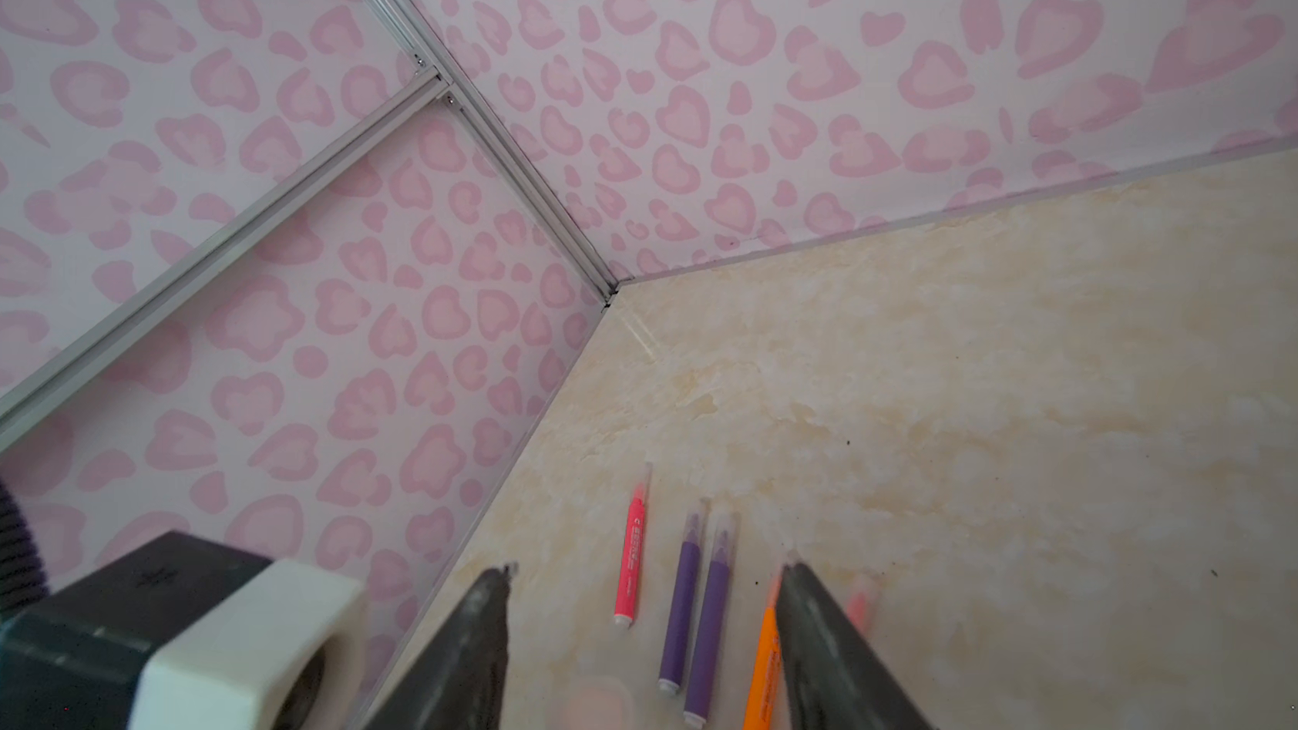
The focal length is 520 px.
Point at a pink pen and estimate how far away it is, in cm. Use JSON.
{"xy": [630, 557], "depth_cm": 44.9}
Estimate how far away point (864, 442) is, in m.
0.408
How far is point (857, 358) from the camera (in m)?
0.469
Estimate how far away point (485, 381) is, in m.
0.756
